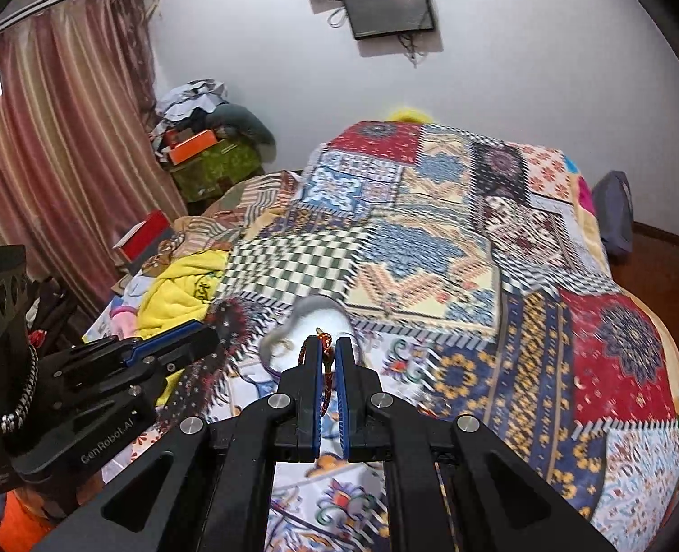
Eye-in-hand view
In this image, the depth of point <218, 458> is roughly 6 cm.
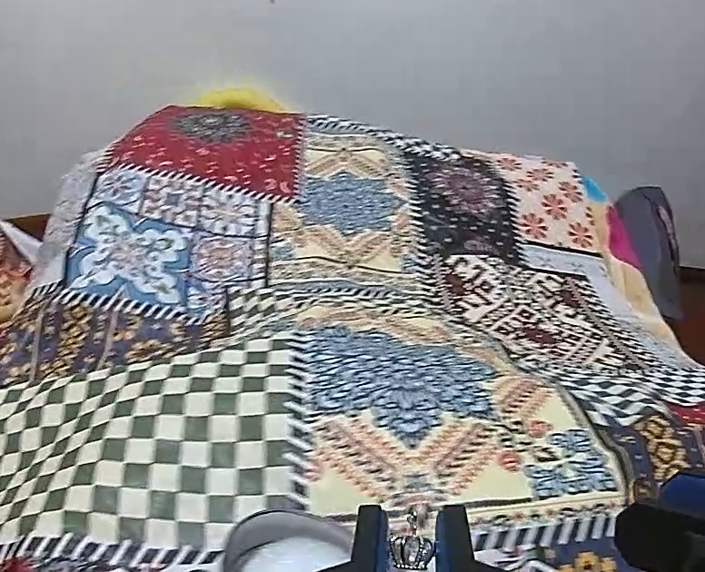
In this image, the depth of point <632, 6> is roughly 129 cm.
